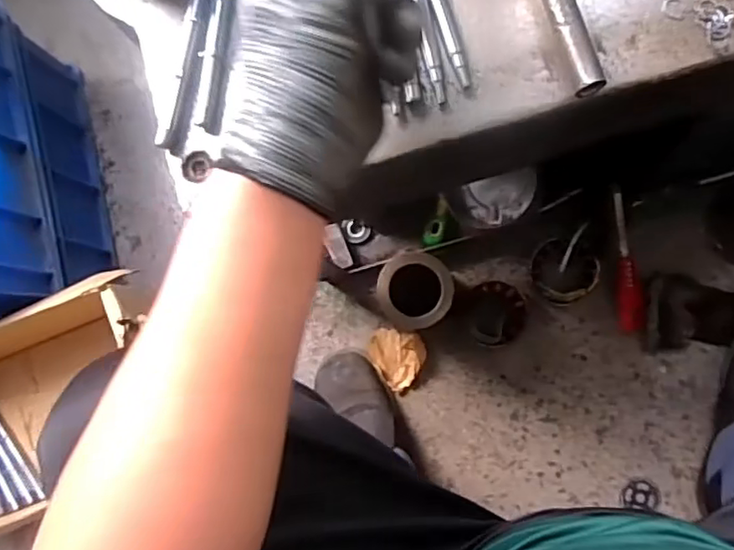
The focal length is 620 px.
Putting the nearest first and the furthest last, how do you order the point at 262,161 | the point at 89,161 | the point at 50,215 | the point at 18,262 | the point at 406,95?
the point at 262,161 < the point at 406,95 < the point at 18,262 < the point at 50,215 < the point at 89,161

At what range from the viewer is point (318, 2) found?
11.02 inches

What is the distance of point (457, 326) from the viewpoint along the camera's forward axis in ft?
2.693

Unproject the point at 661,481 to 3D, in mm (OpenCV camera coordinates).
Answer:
(381, 266, 766)

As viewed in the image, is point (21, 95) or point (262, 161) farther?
point (21, 95)

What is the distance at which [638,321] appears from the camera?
2.545ft

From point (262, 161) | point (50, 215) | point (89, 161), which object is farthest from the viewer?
point (89, 161)

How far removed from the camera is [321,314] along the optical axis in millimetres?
845

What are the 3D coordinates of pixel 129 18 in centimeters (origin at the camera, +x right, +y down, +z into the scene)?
(-16.2, -17.7, 45.3)

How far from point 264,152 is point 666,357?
26.71 inches

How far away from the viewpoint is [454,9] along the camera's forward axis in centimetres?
41.9

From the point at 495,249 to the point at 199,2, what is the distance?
528mm

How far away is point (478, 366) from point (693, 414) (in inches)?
11.06

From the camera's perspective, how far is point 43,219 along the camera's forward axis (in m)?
0.767

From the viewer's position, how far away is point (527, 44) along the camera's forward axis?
408 mm

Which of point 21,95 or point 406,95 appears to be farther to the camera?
point 21,95

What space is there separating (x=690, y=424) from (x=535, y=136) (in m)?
0.421

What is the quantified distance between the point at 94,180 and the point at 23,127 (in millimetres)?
144

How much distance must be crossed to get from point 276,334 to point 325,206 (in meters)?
0.070

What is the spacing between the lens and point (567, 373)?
796 millimetres

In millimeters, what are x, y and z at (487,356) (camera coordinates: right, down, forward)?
(165, 109, 818)

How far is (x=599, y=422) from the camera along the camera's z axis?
2.577 feet
